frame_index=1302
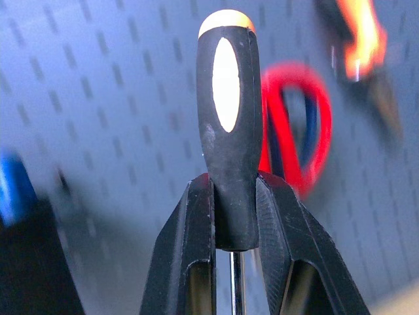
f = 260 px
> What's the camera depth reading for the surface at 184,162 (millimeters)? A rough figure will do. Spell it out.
two hundred twenty-two millimetres
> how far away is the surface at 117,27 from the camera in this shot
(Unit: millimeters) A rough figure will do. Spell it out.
one hundred ninety-five millimetres
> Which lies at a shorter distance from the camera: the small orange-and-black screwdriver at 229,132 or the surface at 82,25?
the small orange-and-black screwdriver at 229,132
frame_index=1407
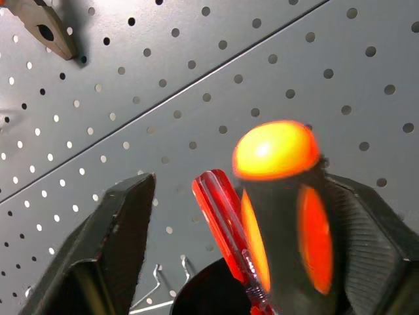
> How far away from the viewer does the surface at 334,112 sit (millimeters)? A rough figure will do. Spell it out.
one hundred seventy-five millimetres
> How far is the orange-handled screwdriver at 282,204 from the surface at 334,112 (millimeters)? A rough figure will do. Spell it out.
one hundred twenty-seven millimetres
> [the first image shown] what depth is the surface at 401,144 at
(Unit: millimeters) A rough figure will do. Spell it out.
two hundred fifty-seven millimetres
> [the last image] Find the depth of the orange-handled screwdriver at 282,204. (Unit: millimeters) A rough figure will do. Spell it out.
seventy-five millimetres
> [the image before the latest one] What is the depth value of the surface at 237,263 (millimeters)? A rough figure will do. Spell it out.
ninety-four millimetres
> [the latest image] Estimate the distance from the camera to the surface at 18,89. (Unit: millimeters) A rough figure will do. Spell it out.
two hundred fifty-three millimetres
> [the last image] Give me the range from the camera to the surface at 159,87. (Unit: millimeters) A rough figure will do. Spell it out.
two hundred ten millimetres
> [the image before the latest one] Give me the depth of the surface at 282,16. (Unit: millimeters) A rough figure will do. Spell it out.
two hundred six millimetres
